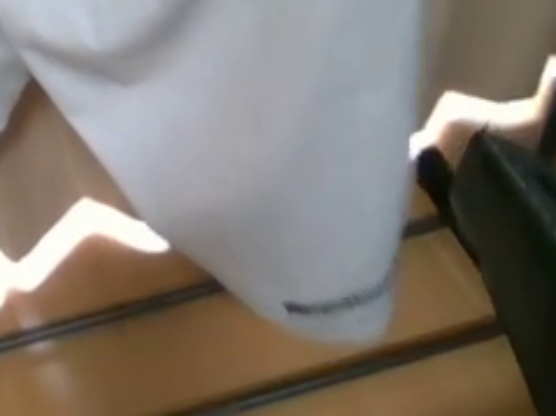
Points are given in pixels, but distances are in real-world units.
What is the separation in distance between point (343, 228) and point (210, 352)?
0.482m

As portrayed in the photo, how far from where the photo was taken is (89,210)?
3.399ft

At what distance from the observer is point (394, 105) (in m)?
0.474

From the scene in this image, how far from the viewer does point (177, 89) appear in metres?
0.501

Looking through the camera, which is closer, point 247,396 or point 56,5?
point 56,5

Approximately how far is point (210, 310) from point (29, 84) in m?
0.400

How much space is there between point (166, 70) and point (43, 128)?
1.397 ft

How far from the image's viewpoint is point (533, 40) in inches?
44.80

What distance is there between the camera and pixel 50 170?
93.2 cm

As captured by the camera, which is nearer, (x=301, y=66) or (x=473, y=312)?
(x=301, y=66)

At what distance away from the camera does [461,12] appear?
104.2cm

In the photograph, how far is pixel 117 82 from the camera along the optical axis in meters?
0.516

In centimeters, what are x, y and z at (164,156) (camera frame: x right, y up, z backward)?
(-8.4, 3.7, -54.7)

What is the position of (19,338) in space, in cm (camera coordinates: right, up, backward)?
(-35.1, -17.8, -99.7)

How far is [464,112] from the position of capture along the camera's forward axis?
120.1 centimetres

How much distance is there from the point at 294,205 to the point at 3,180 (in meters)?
0.490

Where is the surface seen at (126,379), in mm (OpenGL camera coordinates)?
(-198, -223, -975)

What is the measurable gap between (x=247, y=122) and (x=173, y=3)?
0.090 m

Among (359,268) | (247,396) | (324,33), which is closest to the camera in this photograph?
(324,33)

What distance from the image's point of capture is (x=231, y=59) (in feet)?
1.518

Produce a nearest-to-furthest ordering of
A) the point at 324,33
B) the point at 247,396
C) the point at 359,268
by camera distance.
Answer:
the point at 324,33
the point at 359,268
the point at 247,396

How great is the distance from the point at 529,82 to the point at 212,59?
0.832 meters

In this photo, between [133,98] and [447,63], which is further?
[447,63]
